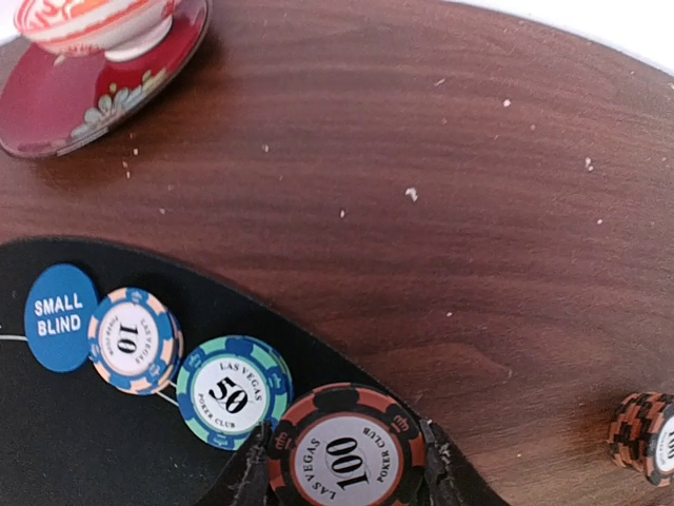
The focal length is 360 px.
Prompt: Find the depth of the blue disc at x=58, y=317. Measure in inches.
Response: Close to 4.8 in.

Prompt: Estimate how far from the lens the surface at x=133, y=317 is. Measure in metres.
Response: Its depth is about 0.120 m.

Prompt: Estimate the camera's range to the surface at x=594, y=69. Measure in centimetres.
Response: Roughly 19.6 cm from the viewpoint.

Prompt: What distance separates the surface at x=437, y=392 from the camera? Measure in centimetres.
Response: Maybe 12.9 cm.

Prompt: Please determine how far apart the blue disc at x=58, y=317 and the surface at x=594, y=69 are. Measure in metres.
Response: Around 0.363 m.

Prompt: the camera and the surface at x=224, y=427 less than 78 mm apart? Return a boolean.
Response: false

